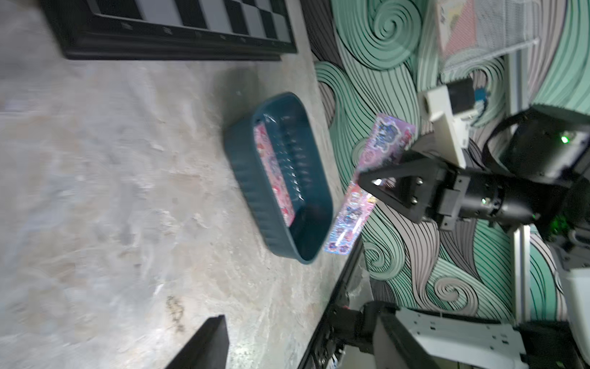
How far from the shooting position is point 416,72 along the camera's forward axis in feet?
1.921

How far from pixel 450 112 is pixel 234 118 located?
0.282m

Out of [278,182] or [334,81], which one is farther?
[334,81]

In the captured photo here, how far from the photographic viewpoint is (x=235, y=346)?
33.0cm

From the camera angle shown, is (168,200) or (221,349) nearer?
(221,349)

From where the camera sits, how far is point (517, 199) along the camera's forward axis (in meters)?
0.265

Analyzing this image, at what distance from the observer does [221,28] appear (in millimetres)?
310

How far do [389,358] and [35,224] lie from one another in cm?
25.0

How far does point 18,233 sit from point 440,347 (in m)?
0.565

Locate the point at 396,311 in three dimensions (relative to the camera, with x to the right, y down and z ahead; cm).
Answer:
(21.0, 24.7, 49.7)

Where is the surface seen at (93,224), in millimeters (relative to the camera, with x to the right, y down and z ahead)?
(-174, 32, 216)

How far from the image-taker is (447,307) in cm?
76.5

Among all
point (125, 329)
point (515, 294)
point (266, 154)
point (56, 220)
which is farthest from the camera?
point (515, 294)

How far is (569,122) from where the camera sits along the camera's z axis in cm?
22.2

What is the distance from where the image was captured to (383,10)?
572 millimetres

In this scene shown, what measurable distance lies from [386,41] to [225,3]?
1.402 ft

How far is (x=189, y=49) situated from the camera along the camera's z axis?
0.279 meters

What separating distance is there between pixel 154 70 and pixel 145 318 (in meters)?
0.243

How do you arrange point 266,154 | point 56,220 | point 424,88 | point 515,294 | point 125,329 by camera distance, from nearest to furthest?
1. point 56,220
2. point 125,329
3. point 266,154
4. point 424,88
5. point 515,294

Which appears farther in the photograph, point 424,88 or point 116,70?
point 424,88

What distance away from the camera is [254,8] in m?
0.371

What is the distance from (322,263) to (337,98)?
42.3cm

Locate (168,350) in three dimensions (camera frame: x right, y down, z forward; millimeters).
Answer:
(-132, 162, 256)
